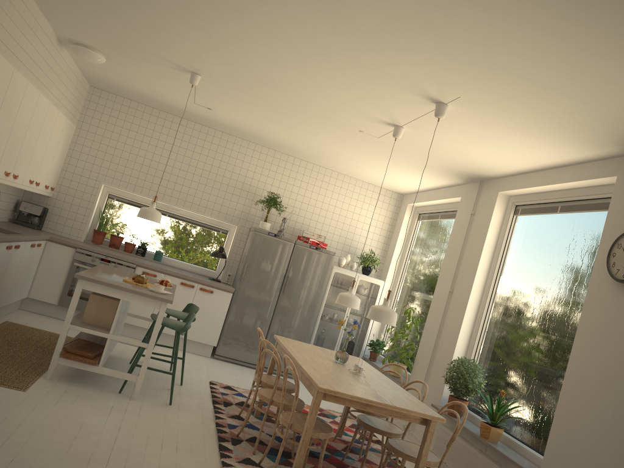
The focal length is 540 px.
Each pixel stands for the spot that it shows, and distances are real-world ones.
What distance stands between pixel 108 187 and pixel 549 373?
18.8 ft

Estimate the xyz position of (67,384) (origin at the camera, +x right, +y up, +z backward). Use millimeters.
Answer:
(-1946, -1234, -4309)

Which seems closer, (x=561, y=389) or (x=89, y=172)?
(x=561, y=389)

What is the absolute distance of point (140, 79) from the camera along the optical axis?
596cm

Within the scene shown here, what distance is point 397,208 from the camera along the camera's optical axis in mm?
7980

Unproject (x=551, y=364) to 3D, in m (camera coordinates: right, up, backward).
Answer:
(1.90, -1.06, -4.28)

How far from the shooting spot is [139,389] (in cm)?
443

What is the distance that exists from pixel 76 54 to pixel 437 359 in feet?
15.8

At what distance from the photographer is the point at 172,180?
7.26 meters

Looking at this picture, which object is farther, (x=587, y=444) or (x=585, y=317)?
(x=585, y=317)

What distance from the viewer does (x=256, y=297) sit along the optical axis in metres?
6.98

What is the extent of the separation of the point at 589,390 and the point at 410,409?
1.23m

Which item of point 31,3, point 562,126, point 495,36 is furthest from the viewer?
point 31,3

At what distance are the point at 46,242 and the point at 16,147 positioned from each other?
1618 mm

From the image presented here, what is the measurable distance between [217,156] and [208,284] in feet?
5.90

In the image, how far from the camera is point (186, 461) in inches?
139

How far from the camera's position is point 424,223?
745 centimetres

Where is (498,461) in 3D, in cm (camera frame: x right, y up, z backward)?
(147, -183, -426)

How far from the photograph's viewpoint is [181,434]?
398 cm

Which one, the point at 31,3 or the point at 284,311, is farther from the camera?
the point at 284,311

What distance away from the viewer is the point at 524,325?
4747 millimetres

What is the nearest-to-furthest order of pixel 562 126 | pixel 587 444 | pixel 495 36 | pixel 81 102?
pixel 495 36, pixel 587 444, pixel 562 126, pixel 81 102

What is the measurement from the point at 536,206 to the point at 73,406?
4.30 m
